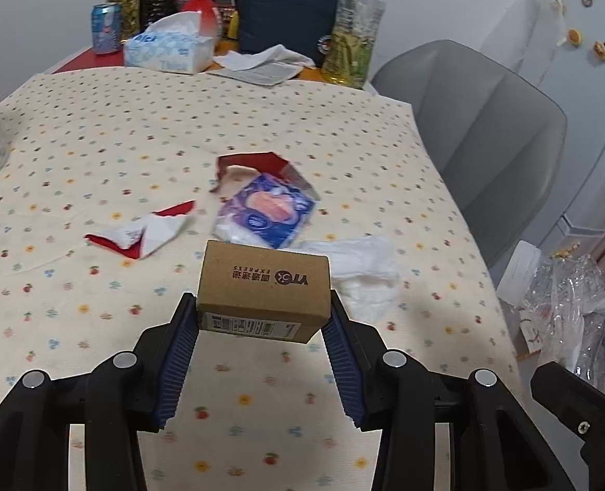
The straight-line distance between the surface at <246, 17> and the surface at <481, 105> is 20.9 inches.
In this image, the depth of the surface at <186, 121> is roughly 13.5 inches.
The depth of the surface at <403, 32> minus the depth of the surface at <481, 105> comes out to 9.7 inches.
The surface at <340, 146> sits 14.9 inches from the camera.
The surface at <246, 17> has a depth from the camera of 19.9 inches.
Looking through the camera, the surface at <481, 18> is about 30.1 inches away.
